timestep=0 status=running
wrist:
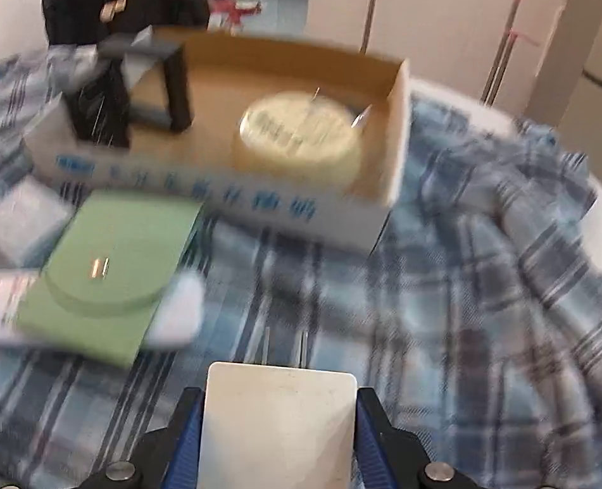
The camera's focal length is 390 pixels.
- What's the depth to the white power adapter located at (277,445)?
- 10.2 cm
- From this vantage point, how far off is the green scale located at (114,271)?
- 15.9 cm
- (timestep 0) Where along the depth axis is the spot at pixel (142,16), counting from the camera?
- 112.8 cm
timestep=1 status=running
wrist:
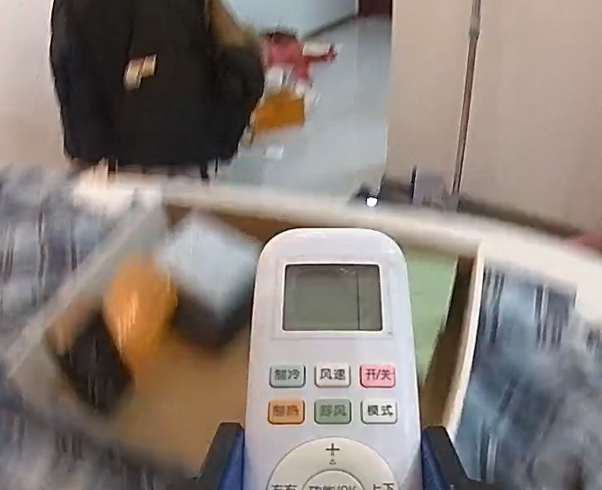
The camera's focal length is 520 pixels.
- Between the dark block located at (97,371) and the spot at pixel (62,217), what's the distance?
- 22.3 cm
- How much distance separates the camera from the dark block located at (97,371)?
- 26.3 cm
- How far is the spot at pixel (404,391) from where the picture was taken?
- 11.7 cm
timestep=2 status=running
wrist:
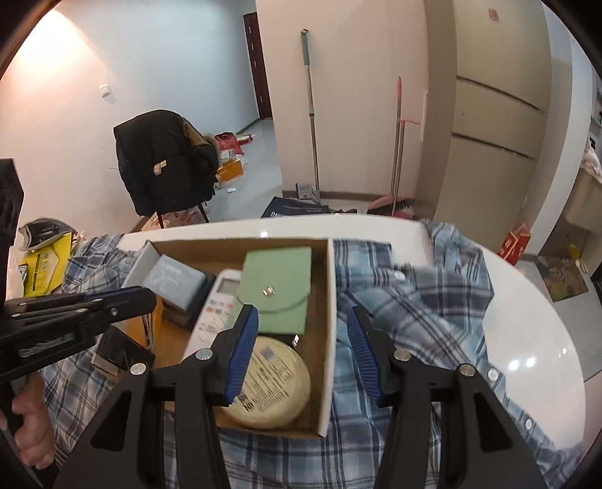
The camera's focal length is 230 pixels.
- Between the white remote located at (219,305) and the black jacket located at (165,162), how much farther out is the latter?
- 86.5 cm
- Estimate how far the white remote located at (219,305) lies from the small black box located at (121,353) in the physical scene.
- 11.6 cm
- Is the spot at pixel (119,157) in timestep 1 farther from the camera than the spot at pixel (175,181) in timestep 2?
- Yes
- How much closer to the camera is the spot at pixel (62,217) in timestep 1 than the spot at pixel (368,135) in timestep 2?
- 79.3 cm
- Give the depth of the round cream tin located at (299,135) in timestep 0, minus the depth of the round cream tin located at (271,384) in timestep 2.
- 6.3 cm
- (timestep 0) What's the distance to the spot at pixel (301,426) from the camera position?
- 10.4 cm
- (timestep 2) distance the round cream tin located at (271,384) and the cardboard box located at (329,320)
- 6.9 cm
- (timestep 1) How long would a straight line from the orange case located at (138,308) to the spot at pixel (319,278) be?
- 19.6 cm
